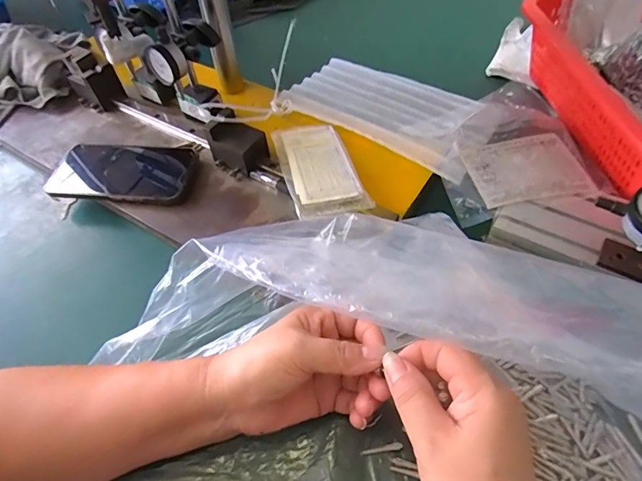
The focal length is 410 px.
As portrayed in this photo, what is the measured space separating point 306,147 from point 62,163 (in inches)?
11.31

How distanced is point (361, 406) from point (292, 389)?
47 millimetres

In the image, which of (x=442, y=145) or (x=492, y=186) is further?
(x=442, y=145)

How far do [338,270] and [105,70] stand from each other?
1.338 ft

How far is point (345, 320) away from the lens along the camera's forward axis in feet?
1.00

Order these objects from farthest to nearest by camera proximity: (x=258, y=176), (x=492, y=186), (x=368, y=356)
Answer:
1. (x=258, y=176)
2. (x=492, y=186)
3. (x=368, y=356)

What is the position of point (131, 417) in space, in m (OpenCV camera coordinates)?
(-0.126, 0.117, 0.273)

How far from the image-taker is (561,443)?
0.29 m

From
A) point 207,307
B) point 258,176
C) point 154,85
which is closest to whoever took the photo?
point 207,307

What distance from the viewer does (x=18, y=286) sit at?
420mm

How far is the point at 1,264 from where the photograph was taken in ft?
1.43

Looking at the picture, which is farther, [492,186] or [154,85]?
[154,85]

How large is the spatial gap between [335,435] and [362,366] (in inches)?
3.15

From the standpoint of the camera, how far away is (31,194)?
1.630 feet

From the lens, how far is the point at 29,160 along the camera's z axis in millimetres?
512

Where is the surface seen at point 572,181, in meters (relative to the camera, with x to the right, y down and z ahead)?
(0.245, -0.057, 0.401)

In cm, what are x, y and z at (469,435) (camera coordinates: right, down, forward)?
(7.7, 10.1, 21.4)

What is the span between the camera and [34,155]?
50.8 centimetres

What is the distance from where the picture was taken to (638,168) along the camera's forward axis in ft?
1.22

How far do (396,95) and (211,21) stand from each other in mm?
242

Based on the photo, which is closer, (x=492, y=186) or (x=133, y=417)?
(x=133, y=417)

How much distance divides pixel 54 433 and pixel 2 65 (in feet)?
1.70

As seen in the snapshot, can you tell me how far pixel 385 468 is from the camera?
297 millimetres
